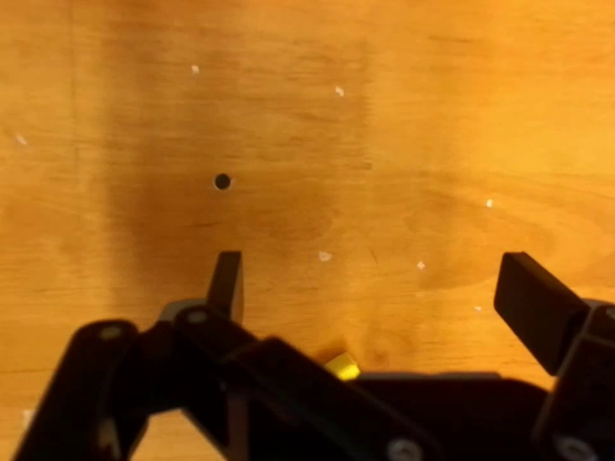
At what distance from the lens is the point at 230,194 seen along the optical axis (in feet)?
0.92

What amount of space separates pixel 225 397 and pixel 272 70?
22.2cm

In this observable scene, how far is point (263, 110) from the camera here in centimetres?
27.9

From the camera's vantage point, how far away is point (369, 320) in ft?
1.00

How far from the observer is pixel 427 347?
1.027 ft

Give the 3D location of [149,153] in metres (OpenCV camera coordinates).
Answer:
(-0.091, -0.045, 0.270)

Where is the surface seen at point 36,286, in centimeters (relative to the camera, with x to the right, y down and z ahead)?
(-15.7, 3.2, 26.7)

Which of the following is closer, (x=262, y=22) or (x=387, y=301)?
(x=262, y=22)

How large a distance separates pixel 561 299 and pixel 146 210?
0.22 m

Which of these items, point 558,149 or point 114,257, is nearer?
point 114,257

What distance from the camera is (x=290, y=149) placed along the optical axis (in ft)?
0.93

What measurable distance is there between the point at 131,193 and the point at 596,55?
0.996ft

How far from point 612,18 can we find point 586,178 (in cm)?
10.1

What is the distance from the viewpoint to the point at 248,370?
88 millimetres

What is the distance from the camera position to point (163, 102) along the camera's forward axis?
269 mm

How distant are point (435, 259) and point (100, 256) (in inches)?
8.10

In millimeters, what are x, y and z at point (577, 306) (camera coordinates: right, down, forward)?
(73, 20, 130)

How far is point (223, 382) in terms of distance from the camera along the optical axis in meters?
0.10

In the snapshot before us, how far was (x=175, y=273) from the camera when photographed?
0.28 metres

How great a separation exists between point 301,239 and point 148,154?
4.07 inches
